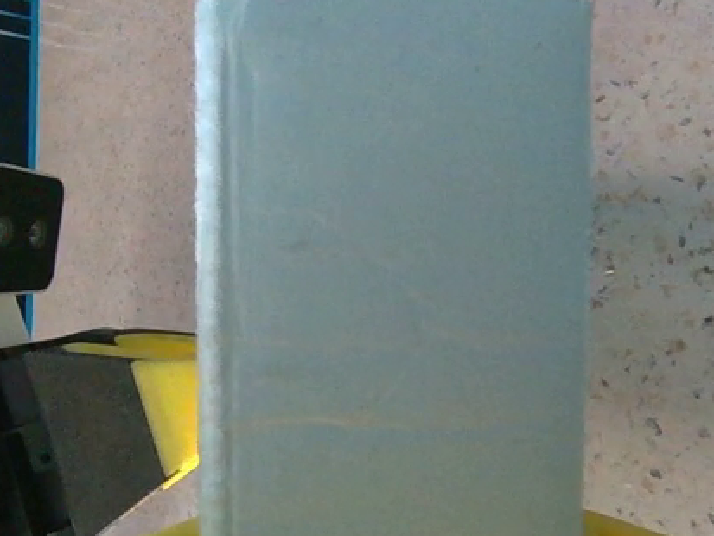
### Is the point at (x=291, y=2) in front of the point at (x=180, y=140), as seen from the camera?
Yes.

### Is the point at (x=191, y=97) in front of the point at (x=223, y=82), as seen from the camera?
No.

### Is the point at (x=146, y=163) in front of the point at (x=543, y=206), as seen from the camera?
No.

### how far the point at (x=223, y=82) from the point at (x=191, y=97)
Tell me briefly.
It's about 30.4 cm.

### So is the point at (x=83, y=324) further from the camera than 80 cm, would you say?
No.

